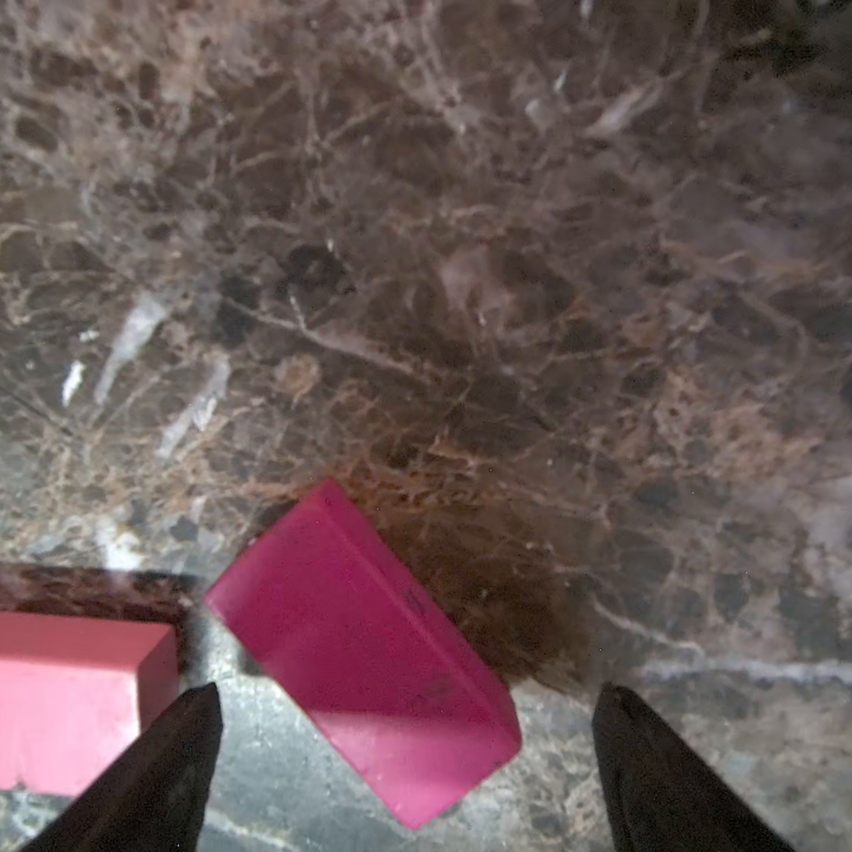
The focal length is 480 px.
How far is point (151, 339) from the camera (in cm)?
9.3
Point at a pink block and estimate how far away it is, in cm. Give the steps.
Pixel: (331, 613)
Edge pixels: (264, 535), (474, 786)
Span in the image = sqrt((474 - 264)^2 + (786 - 535)^2) = 327 px
Physical span ≈ 6.0 cm
Depth = focal length * physical span / span in the image = 480 * 6.0 / 327 = 8.8 cm
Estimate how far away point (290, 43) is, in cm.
8.4
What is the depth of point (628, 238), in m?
0.087
